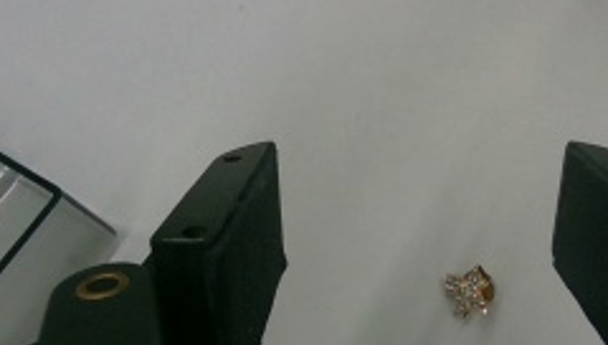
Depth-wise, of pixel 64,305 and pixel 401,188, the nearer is pixel 64,305.
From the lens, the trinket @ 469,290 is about 16.0 cm away.
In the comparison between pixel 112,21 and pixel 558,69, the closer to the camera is pixel 558,69.
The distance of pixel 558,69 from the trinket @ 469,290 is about 8.9 cm.
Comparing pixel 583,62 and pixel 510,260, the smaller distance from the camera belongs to pixel 510,260.
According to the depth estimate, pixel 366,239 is 17.3 cm from the camera.
